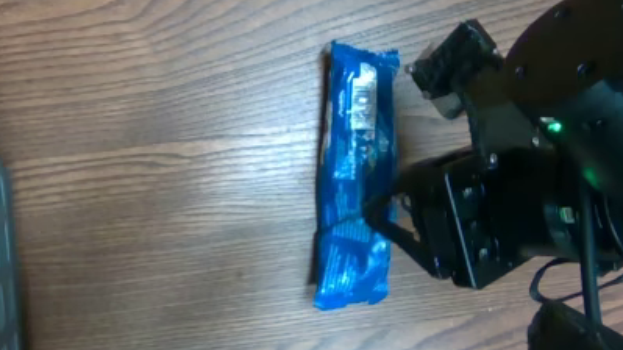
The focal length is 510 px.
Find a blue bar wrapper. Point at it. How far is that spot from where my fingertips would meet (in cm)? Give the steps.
Where the fingertips would meet: pixel (250, 329), depth ≈ 9.5 cm
Blue bar wrapper: pixel (358, 158), depth ≈ 36.7 cm
Ahead = object depth − fingertip depth = 36.7 − 9.5 = 27.2 cm
Right of the fingertips ≈ 7.5 cm
Down from the fingertips ≈ -2.8 cm
Straight-line distance = √(ahead² + right² + down²) = √(27.2² + 7.5² + (-2.8)²) = 28.4 cm
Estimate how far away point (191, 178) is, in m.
0.387
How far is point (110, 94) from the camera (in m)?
0.388
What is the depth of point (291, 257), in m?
0.388
